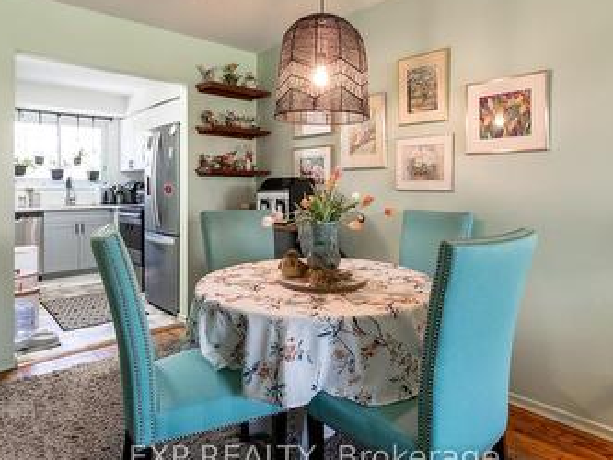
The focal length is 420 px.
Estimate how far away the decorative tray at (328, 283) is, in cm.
163.8
